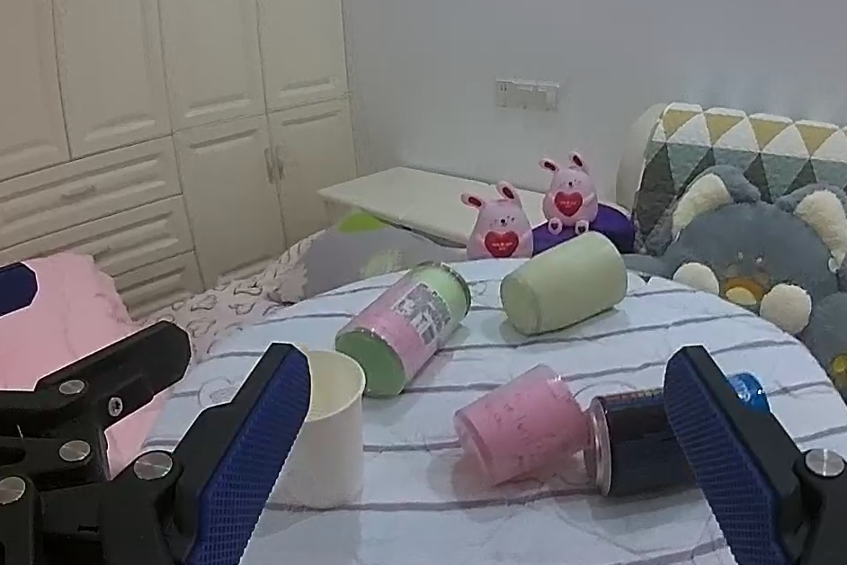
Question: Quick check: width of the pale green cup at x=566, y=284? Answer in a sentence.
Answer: The pale green cup at x=566, y=284 has a width of 7.5 cm.

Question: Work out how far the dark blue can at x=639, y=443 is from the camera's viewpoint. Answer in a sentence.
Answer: The dark blue can at x=639, y=443 appears at a camera distance of 29.0 cm.

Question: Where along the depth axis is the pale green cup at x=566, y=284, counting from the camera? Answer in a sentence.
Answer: The pale green cup at x=566, y=284 has a depth from the camera of 49.5 cm.

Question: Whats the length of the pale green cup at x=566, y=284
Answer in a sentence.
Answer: A ruler laid along the pale green cup at x=566, y=284 would read about 12.1 cm.

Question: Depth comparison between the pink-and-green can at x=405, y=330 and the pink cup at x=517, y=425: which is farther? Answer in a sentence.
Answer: Between the pink cup at x=517, y=425 and the pink-and-green can at x=405, y=330, the one that lies farther from the camera is the pink-and-green can.

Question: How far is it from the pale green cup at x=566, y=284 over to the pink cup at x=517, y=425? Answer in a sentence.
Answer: A string stretched from the pale green cup at x=566, y=284 to the pink cup at x=517, y=425 would measure 19.6 cm.

